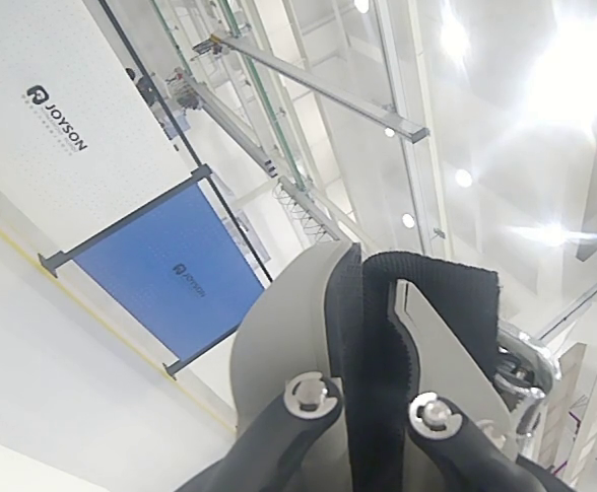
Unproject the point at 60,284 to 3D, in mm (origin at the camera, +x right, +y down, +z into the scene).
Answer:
(-1493, 250, 3279)

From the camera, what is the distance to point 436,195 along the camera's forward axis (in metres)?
5.620

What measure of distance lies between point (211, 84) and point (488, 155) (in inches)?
179.10

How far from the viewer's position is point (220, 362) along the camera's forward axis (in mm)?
4239

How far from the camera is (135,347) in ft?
12.145

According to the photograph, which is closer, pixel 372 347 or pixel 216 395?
pixel 372 347

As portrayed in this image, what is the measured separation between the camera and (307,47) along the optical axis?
254.33 inches

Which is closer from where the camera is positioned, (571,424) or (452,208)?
(452,208)

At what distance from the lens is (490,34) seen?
4279 mm

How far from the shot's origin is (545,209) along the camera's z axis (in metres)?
4.778

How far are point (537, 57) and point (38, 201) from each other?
3.908 metres

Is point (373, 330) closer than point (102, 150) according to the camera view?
Yes

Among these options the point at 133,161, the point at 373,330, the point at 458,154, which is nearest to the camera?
the point at 373,330

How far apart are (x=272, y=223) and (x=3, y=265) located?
192.68 inches

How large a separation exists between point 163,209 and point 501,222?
3883mm

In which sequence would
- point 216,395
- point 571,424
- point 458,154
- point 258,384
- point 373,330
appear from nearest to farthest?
point 258,384 < point 373,330 < point 216,395 < point 458,154 < point 571,424

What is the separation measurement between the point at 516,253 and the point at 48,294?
4.760 metres

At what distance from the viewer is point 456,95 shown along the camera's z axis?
4.998 metres

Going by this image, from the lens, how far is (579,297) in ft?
16.692

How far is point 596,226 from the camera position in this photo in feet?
14.878

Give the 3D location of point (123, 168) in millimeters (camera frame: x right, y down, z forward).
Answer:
(-1049, -461, 3165)

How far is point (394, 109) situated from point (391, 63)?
23.34 inches

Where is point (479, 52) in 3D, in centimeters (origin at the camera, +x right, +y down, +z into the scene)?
(169.3, -183.3, 448.7)
